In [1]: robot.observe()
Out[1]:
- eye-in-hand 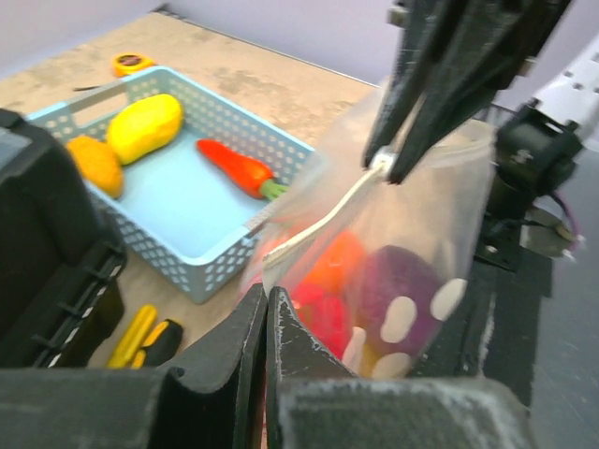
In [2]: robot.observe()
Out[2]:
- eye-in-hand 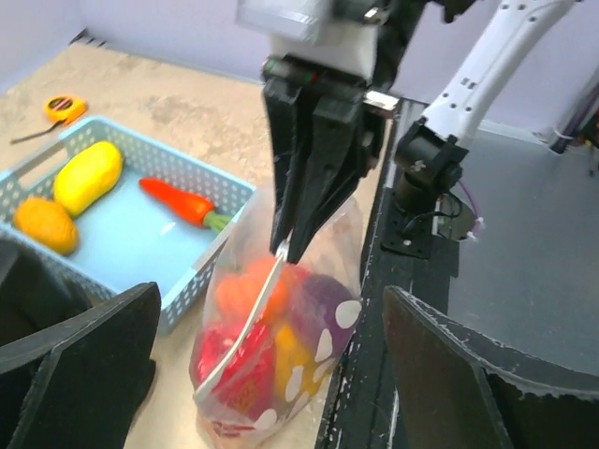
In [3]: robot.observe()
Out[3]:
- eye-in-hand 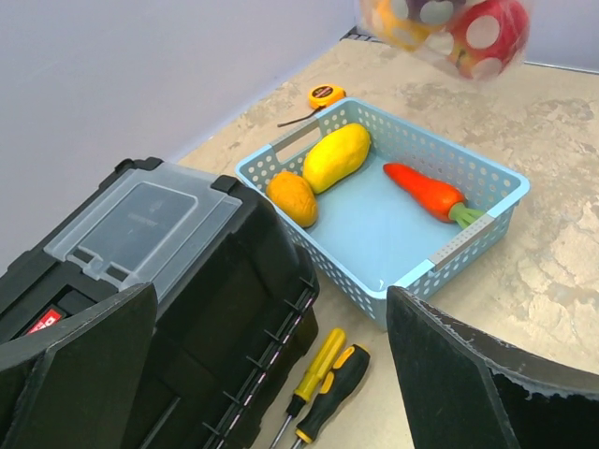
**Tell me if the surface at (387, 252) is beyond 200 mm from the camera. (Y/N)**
Y.

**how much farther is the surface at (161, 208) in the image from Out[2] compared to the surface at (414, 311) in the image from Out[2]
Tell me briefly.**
Estimated 476 mm.

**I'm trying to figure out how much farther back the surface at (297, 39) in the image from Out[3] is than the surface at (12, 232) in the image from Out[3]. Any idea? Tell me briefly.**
About 249 mm.

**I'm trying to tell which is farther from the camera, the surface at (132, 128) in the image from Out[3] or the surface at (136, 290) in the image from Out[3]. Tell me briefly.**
The surface at (132, 128) in the image from Out[3] sits farther back.

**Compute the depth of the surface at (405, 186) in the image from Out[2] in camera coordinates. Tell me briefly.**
About 590 mm from the camera.

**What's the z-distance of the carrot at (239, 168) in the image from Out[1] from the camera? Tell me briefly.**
Approximately 506 mm.

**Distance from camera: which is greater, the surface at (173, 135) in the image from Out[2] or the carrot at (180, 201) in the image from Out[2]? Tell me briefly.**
The farther one is the surface at (173, 135) in the image from Out[2].

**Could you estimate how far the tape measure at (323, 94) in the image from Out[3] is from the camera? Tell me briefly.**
745 mm or so.

